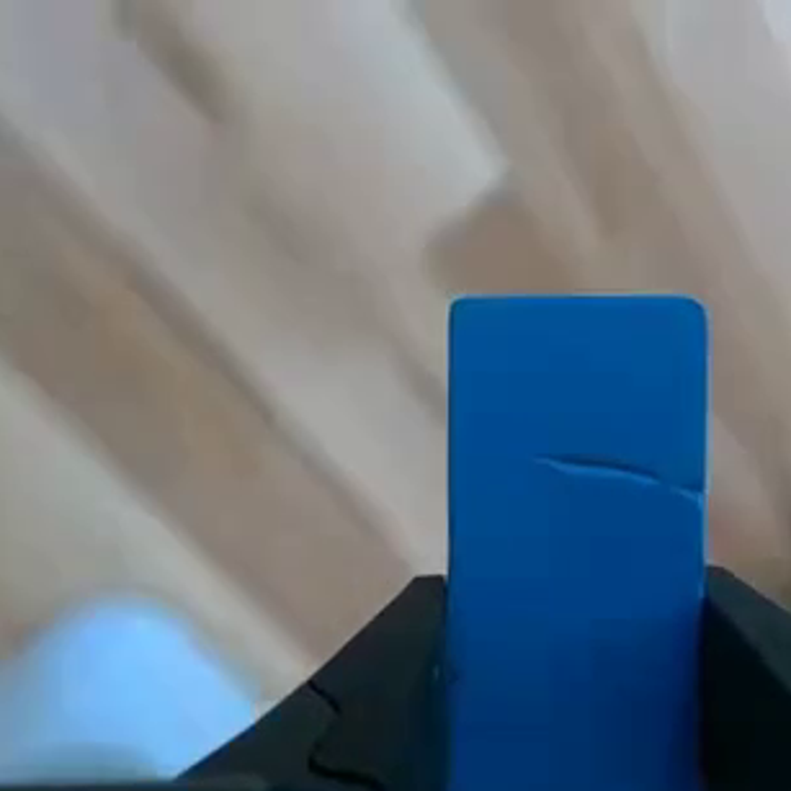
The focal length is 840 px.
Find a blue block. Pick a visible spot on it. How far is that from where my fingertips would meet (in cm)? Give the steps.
Where the fingertips would meet: at (563, 608), depth ≈ 10.9 cm
Blue block: at (578, 369), depth ≈ 9.1 cm
Ahead = object depth − fingertip depth = 9.1 − 10.9 = -1.8 cm
Right of the fingertips ≈ 0.0 cm
Down from the fingertips ≈ -2.9 cm
Straight-line distance = √(ahead² + right² + down²) = √((-1.8)² + 0.0² + (-2.9)²) = 3.4 cm
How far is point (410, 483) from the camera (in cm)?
24.8
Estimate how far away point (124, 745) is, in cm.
24.2
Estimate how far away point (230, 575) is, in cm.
24.0
